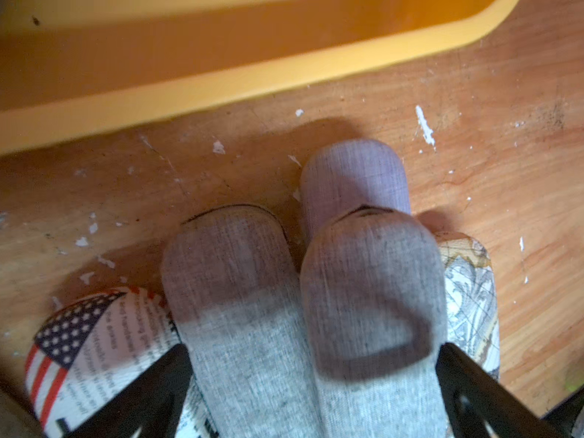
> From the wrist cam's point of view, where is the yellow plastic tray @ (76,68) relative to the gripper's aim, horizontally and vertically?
10.6 cm left and 9.3 cm up
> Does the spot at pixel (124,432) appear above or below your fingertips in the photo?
below
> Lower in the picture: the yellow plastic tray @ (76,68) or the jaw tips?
the jaw tips
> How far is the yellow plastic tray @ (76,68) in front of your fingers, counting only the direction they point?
6.6 cm
